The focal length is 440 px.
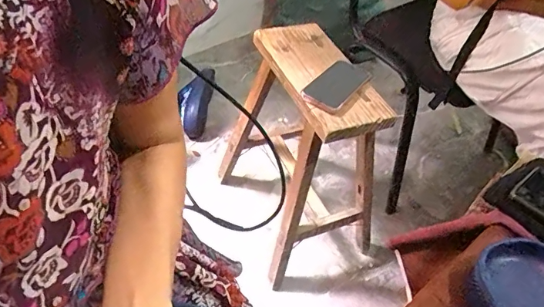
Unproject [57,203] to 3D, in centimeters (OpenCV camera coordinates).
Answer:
(-13.7, 3.2, 27.9)

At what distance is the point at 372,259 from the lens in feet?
4.04

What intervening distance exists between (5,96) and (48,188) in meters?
0.07

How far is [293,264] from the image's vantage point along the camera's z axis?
1.19m

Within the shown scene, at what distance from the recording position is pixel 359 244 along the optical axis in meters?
1.22

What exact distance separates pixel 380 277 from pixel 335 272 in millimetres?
137

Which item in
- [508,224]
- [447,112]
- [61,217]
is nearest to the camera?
[61,217]

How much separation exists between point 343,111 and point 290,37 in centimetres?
27.8

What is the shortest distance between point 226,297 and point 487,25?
35.18 inches

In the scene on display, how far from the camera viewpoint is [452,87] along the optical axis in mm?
1094

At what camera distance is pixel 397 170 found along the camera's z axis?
1303 millimetres

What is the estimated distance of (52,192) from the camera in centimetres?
27.3

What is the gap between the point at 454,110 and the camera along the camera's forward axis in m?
1.73

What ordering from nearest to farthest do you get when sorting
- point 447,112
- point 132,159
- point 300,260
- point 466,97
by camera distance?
1. point 132,159
2. point 466,97
3. point 300,260
4. point 447,112

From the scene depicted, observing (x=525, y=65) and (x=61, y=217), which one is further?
(x=525, y=65)

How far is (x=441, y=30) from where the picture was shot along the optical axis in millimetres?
1141

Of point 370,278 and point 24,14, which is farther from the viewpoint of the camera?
point 370,278

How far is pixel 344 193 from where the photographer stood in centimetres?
140.5

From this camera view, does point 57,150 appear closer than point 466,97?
Yes

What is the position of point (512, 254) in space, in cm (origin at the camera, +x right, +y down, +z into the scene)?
(23.6, 9.9, 42.8)

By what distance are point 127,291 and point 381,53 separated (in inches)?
40.76

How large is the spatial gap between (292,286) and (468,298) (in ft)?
2.51

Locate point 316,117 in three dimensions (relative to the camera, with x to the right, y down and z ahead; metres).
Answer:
(0.085, -0.069, 0.837)
